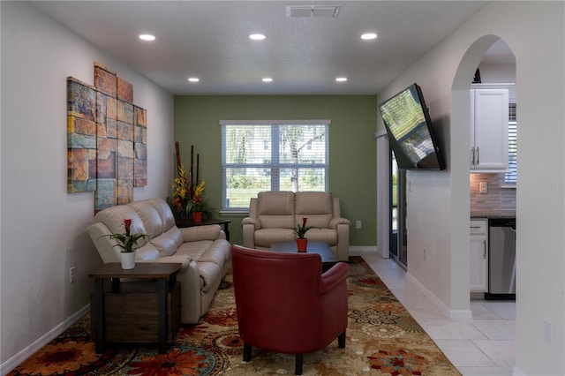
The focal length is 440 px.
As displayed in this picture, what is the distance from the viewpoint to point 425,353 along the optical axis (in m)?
3.06

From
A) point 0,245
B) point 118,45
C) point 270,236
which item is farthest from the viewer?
point 270,236

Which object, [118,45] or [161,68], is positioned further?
[161,68]

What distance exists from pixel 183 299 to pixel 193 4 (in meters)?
2.26

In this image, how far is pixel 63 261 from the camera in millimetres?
3504

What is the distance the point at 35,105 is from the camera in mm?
3127

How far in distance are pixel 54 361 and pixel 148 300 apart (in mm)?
708

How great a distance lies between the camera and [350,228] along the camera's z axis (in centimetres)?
697

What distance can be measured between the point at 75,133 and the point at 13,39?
90 cm

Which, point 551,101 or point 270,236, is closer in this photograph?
point 551,101

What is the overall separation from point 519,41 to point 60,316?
3828mm

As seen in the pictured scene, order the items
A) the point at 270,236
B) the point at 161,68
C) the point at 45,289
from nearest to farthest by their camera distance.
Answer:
the point at 45,289
the point at 161,68
the point at 270,236

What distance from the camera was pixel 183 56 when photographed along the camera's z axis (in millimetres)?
4500

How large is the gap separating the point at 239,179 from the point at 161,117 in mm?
1553

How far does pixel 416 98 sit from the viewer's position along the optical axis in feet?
12.3

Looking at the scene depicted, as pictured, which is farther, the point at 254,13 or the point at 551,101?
the point at 254,13

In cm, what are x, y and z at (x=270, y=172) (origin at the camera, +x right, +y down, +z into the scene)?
(-19, -25, 700)

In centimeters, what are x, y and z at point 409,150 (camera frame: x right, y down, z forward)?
(127, -38, 439)

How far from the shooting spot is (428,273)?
445 centimetres

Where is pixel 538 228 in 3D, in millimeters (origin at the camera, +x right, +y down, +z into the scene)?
(1455, 228, 2482)

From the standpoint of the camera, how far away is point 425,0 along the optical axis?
305 centimetres

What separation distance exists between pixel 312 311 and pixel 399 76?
3718mm

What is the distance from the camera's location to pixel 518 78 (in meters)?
2.68
